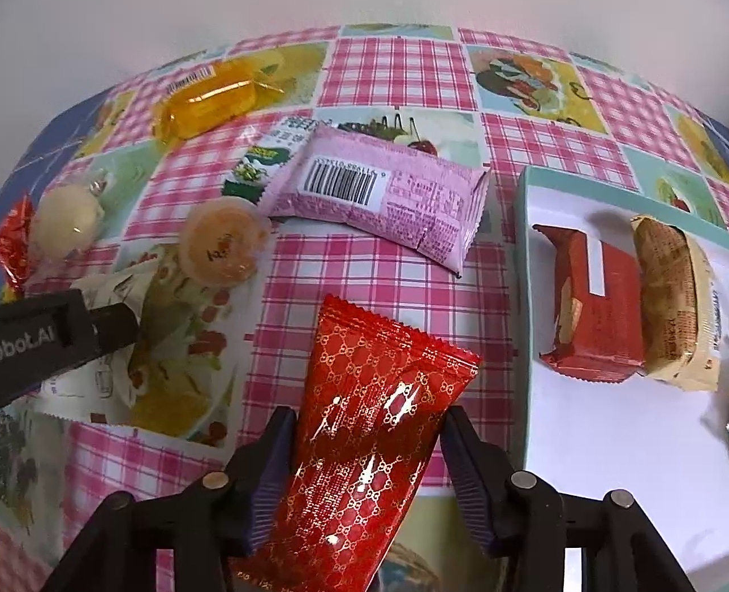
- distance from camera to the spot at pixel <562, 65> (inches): 10.1
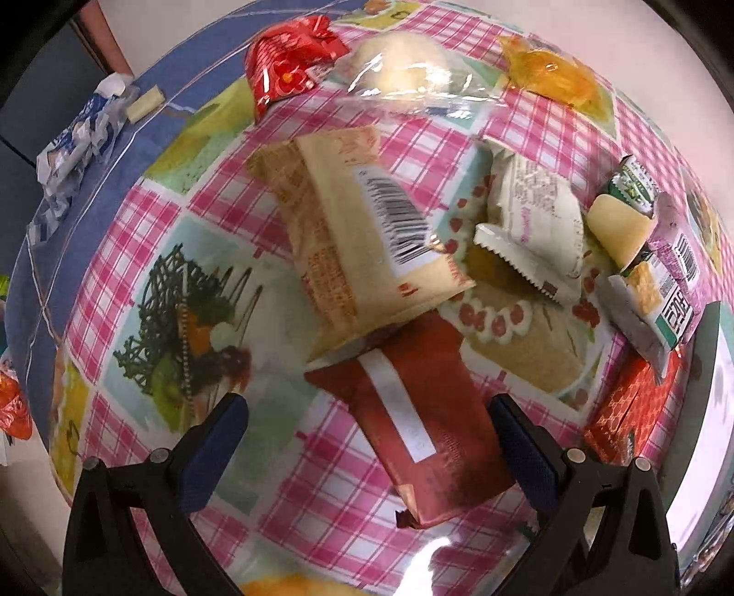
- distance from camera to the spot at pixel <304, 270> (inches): 3.6
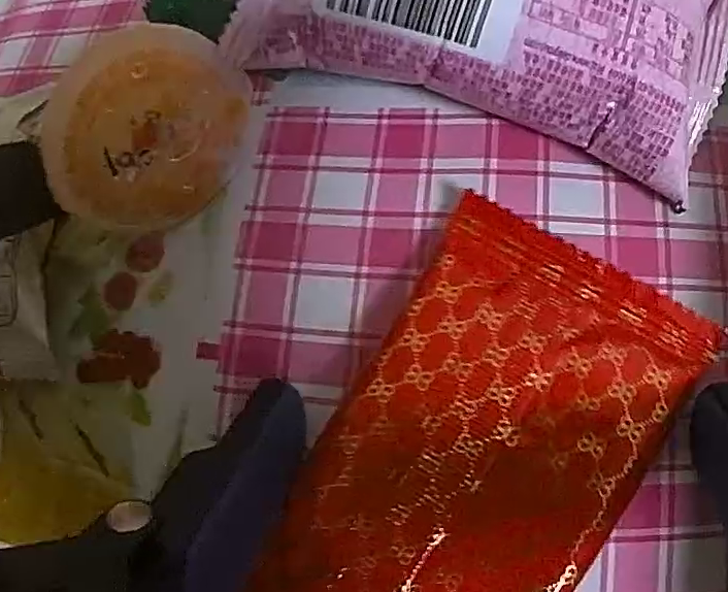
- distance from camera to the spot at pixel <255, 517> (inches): 3.7
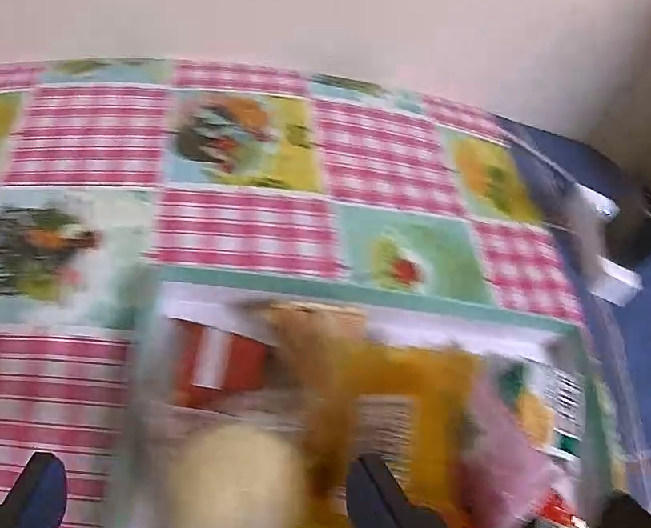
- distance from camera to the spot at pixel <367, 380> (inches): 7.5
